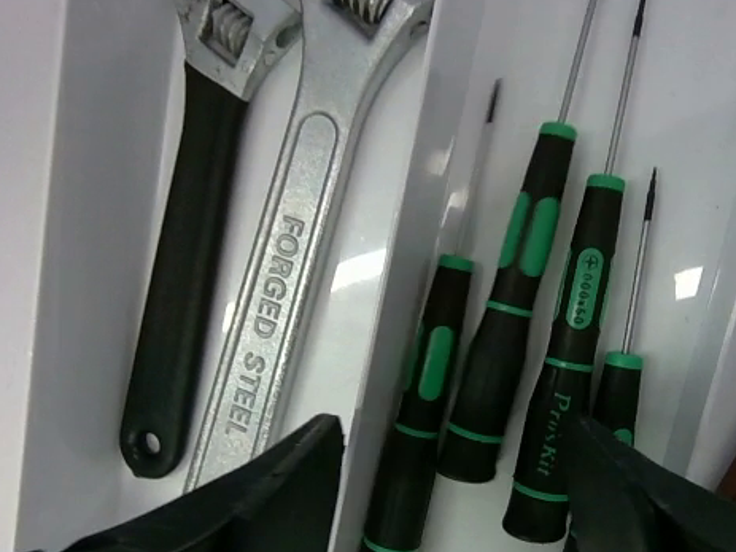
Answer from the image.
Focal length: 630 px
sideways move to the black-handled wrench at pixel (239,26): Left by 0.06 meters.
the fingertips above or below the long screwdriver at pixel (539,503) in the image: Above.
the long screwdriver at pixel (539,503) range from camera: 0.17 meters.
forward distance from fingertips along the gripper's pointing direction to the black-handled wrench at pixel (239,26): 0.11 meters.
